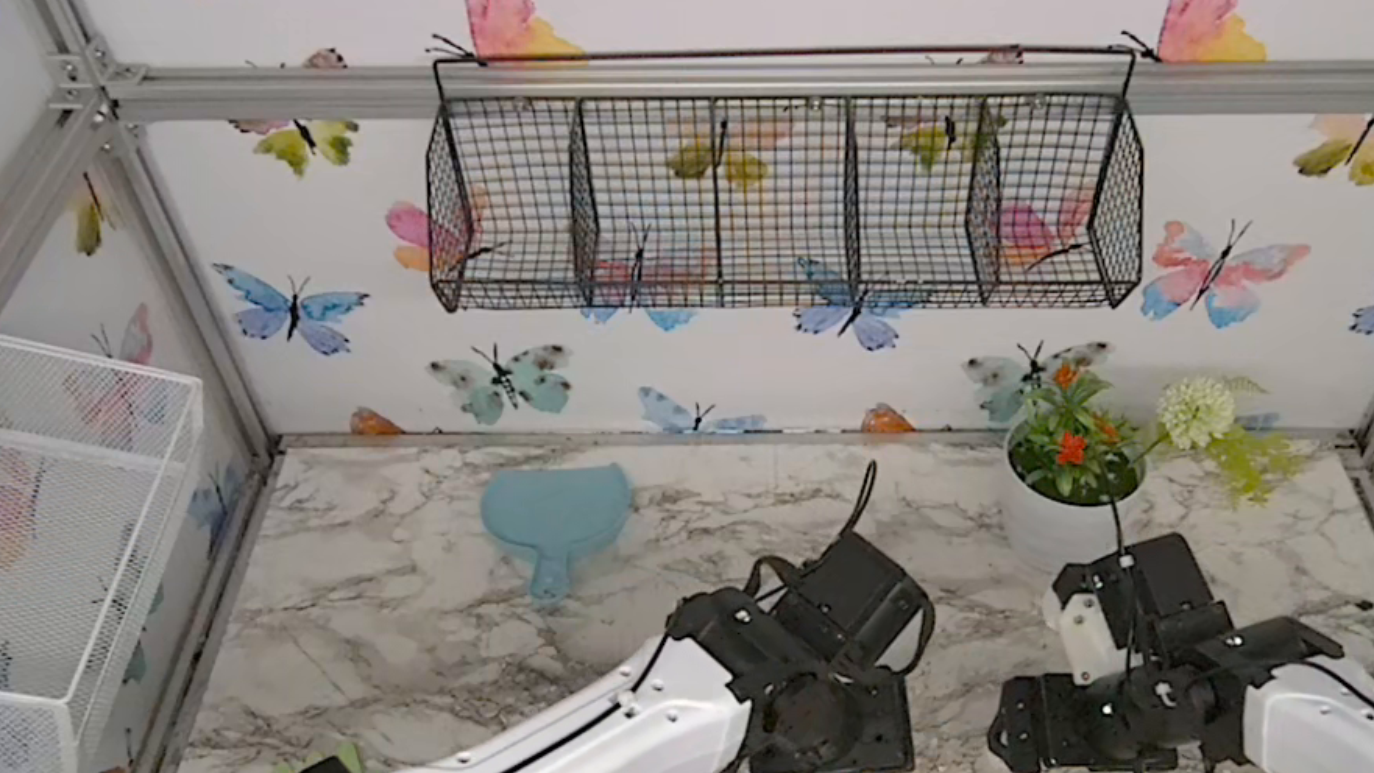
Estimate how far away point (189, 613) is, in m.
1.15
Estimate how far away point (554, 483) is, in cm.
119.8
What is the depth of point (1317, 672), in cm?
60.0
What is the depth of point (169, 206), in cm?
104.6
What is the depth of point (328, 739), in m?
1.01
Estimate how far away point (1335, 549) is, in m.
1.15
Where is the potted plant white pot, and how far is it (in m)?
(1073, 466), 1.011 m
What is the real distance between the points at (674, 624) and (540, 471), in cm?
64.9
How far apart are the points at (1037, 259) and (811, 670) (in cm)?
66.2
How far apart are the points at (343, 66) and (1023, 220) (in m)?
0.58
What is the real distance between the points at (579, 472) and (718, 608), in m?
0.63
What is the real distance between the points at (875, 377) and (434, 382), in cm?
45.6
